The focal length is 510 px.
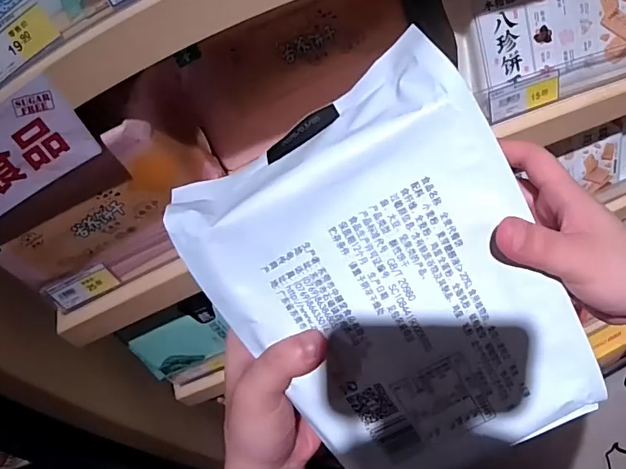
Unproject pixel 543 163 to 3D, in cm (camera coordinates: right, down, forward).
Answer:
(13.7, -4.4, 28.0)

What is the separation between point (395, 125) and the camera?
9.55 inches

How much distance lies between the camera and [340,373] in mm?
280

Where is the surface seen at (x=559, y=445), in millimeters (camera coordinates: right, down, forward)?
(667, 599, 1205)

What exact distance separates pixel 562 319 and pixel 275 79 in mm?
353

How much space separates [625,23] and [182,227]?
460mm

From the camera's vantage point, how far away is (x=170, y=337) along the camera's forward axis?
65.6 cm

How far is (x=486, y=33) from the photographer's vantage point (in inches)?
16.22

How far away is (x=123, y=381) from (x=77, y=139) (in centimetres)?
45.2

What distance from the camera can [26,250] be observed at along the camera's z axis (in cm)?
42.6

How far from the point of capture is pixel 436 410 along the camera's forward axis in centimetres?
27.7

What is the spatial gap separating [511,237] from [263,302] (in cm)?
13.6

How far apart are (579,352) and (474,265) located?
0.285 feet

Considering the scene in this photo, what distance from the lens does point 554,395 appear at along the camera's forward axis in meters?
0.267

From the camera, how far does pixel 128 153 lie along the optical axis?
0.388m

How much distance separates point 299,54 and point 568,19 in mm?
262

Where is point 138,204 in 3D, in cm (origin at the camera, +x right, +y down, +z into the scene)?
(-16.0, -2.7, 44.0)

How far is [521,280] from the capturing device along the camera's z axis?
0.258 m
